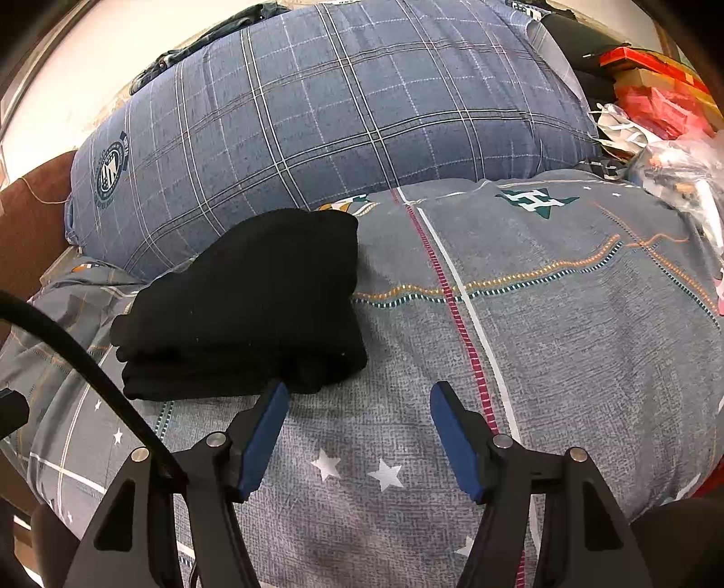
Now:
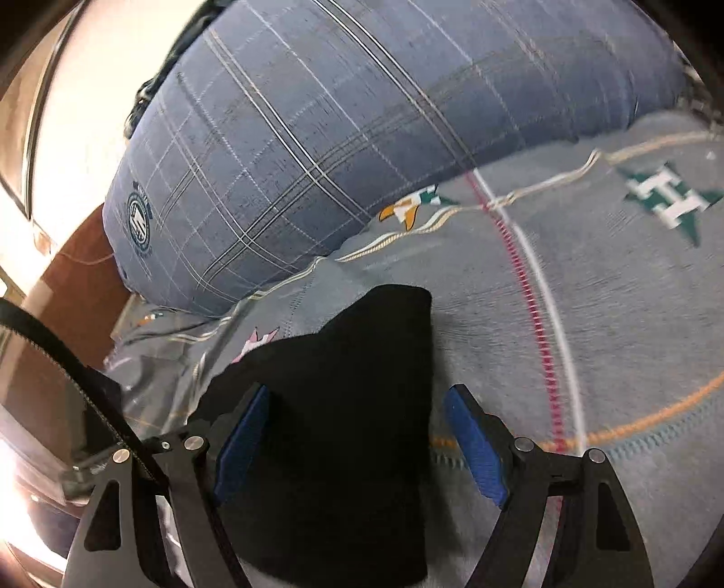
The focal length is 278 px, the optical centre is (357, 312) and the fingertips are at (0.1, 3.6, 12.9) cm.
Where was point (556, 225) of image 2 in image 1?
[449, 210]
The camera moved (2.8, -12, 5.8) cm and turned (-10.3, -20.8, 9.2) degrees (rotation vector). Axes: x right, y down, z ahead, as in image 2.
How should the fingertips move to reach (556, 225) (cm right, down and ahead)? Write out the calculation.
Match in image 1: (449, 210)
Lens distortion: large, but it has little effect on this depth
With the camera's turn undone = (449, 210) rotated by (10.3, 20.8, -9.2) degrees = (571, 88)
Parallax in y = 88 - 225 = -137 px
Pixels from centre = 88 - 312 = -224 px
Depth = (focal length * move down - pixels from centre * move ahead) / parallax = (278 * (-12) - (-224) * 5.8) / (-137) = (-3336 - (-1299.2)) / (-137) = -2036.8 / (-137) = 14.9 cm
Right of the camera: about 13.7 cm
Down from the camera: about -6.0 cm
Offset = (right, down, depth) - fingertips = (13.7, -6.0, 14.9) - (0.1, 3.6, 12.9) = (13.6, -9.6, 2.0) cm
Between the fingers? no
